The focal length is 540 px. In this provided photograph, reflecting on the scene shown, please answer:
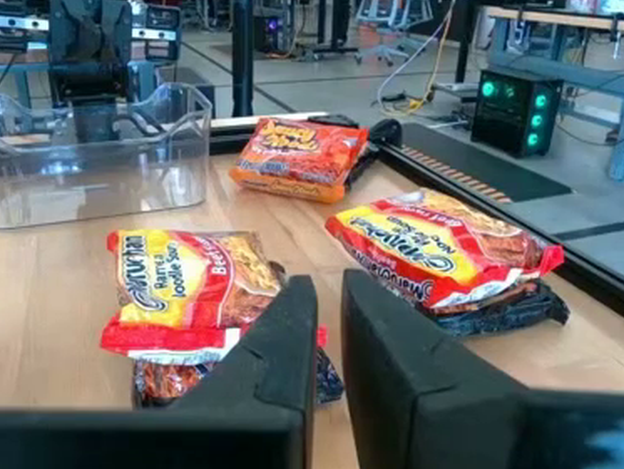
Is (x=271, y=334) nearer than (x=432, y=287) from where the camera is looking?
Yes

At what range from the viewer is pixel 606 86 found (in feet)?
10.024

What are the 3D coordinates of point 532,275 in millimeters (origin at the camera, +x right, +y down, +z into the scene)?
(144, 27, 375)

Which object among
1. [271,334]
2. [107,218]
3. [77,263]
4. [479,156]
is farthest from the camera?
[479,156]

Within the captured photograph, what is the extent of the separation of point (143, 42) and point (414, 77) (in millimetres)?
4337

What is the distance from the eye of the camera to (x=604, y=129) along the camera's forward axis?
3655 mm

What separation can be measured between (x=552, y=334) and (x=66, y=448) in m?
0.405

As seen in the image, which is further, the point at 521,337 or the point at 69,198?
the point at 69,198

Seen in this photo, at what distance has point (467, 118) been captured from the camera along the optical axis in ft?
12.654

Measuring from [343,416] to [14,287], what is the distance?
11.02 inches

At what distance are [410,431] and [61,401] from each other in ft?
0.987

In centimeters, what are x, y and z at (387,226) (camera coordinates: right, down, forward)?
(5.3, -0.6, 39.7)

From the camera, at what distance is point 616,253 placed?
229.2cm

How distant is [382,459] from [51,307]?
0.377m

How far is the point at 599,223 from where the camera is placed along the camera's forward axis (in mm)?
2553

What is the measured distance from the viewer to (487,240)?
1.255 ft

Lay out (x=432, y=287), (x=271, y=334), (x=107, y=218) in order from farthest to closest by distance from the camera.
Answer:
(x=107, y=218) → (x=432, y=287) → (x=271, y=334)

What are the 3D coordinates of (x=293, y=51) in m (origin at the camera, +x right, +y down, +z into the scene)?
(-0.188, -1.791, 5.258)

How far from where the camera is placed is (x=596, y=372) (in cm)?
35.7

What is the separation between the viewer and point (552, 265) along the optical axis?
380 millimetres

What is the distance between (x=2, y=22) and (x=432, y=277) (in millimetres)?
441

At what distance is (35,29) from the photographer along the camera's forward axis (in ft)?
1.585

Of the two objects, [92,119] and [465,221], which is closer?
[465,221]
